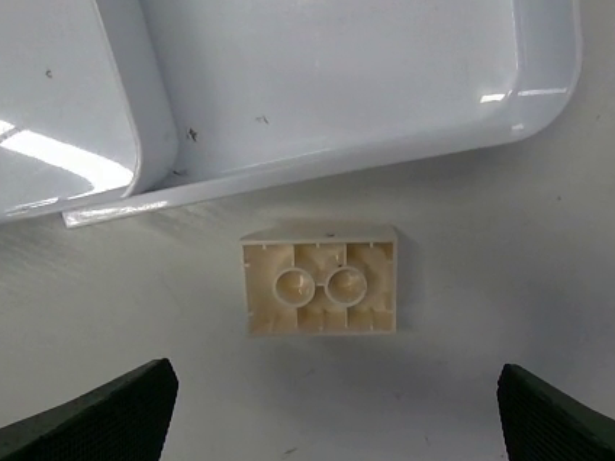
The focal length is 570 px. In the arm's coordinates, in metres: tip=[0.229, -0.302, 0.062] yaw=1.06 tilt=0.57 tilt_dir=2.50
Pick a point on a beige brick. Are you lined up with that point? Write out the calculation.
Beige brick: pixel (322, 283)
Going straight down, the gripper lands at: (330, 330)
Gap right in the image ~ -0.002 m
Gap up in the image ~ 0.015 m
Image right, in the arm's axes = (cos(yaw), sin(yaw)) = (cos(1.06), sin(1.06)) = (0.489, 0.872)
Image up, in the arm's axes = (-sin(yaw), cos(yaw)) = (-0.872, 0.489)
Move = gap right * image right + gap up * image up = -0.002 * (0.489, 0.872) + 0.015 * (-0.872, 0.489) = (-0.014, 0.006) m
Goal = tip + move = (0.229, -0.302) + (-0.014, 0.006) = (0.215, -0.296) m
Length of the move = sqrt((-0.014)**2 + 0.006**2) = 0.015 m
Lined up (within 0.02 m)? 0.015 < 0.02, so yes
